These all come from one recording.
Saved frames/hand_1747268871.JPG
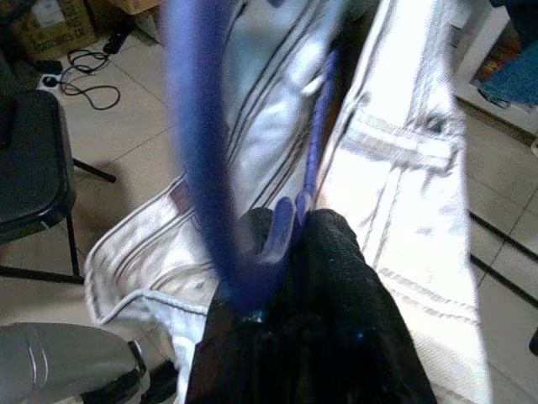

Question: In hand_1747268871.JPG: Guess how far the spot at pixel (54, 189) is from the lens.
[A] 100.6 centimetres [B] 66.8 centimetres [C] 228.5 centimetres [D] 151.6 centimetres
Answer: [B] 66.8 centimetres

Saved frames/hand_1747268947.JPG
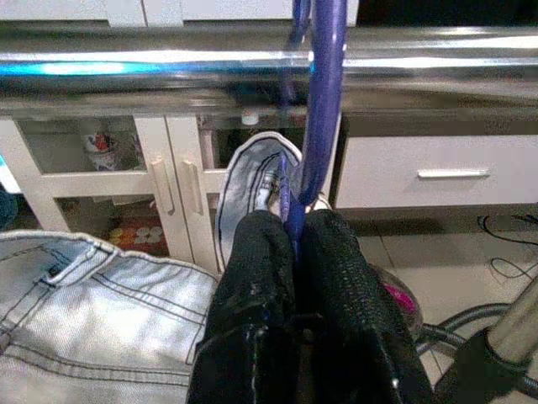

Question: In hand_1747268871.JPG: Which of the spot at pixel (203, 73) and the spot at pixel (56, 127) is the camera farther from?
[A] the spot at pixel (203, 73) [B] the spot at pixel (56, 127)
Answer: [B] the spot at pixel (56, 127)

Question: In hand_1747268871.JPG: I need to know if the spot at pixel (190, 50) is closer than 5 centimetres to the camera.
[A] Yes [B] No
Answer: [B] No

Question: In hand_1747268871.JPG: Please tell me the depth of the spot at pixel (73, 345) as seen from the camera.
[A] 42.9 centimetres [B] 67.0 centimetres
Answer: [A] 42.9 centimetres

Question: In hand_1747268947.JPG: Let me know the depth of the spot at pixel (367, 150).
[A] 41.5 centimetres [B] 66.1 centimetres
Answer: [B] 66.1 centimetres

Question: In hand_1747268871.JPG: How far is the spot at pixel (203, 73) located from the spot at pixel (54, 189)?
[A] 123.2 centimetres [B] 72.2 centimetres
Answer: [B] 72.2 centimetres

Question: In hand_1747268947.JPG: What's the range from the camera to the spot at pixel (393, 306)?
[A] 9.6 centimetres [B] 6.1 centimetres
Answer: [B] 6.1 centimetres

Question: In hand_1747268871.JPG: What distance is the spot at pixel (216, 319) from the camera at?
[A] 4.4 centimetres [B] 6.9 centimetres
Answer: [B] 6.9 centimetres

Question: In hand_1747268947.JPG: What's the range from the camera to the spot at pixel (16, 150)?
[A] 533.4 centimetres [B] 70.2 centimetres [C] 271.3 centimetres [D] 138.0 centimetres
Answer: [B] 70.2 centimetres

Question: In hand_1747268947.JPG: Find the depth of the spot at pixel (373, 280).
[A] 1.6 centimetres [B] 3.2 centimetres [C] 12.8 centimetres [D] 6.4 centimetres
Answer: [D] 6.4 centimetres

